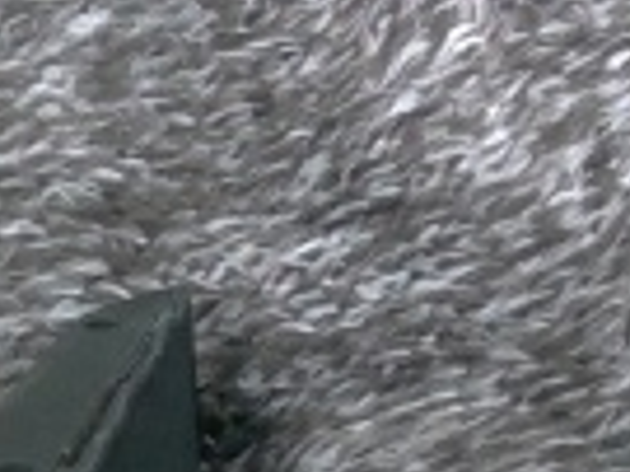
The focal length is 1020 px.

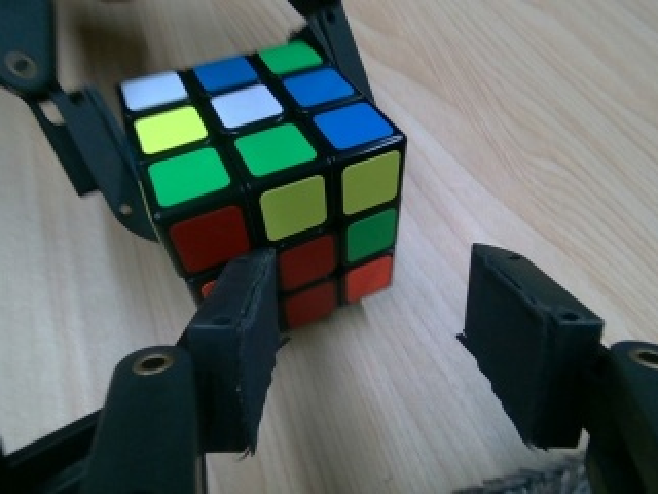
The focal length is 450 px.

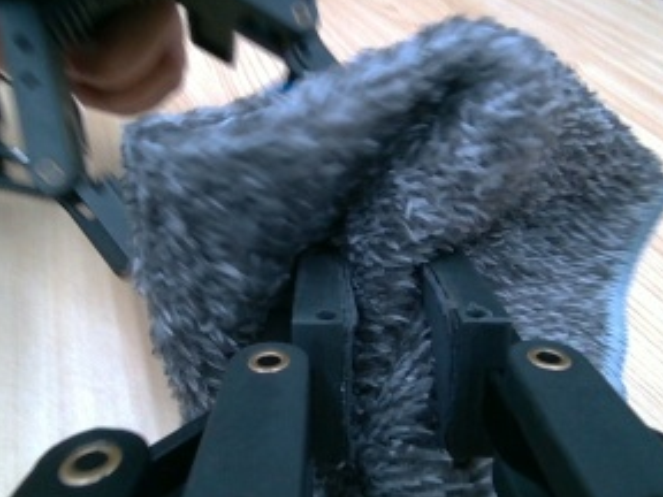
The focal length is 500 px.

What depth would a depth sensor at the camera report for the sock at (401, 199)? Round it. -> about 9 cm
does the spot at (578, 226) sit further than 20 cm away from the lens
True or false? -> false
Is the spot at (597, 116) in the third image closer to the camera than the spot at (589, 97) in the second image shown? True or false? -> true
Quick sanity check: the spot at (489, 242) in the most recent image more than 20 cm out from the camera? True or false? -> false
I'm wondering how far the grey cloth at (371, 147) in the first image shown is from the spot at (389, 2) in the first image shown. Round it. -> about 2 cm
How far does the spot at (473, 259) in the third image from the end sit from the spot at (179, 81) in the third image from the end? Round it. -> about 4 cm
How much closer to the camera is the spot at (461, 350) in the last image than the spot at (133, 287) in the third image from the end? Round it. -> 3 cm
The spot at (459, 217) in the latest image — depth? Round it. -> about 9 cm
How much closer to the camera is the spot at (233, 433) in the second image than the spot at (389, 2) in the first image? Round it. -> 5 cm
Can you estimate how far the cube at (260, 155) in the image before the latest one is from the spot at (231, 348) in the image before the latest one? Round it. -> about 4 cm
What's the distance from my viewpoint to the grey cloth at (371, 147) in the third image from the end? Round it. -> about 10 cm
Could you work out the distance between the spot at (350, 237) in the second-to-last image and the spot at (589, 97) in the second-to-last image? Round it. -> about 18 cm
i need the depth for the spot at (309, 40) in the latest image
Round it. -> about 14 cm
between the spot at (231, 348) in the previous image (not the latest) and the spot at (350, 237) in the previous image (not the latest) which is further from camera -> the spot at (350, 237) in the previous image (not the latest)
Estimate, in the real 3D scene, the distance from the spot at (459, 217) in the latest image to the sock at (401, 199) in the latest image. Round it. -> about 1 cm
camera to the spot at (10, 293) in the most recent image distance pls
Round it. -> about 23 cm
